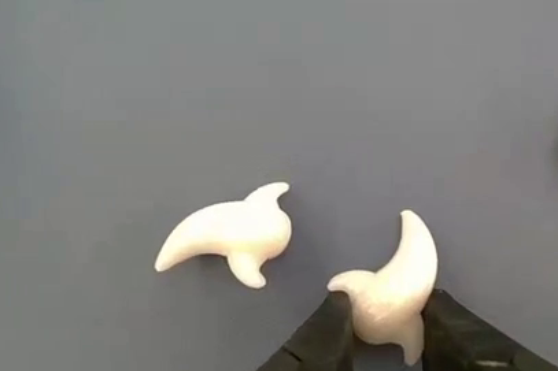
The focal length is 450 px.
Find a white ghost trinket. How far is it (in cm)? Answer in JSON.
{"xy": [390, 292], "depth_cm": 10.6}
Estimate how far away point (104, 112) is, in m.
0.114
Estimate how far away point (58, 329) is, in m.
0.114
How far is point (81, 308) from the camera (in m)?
0.114
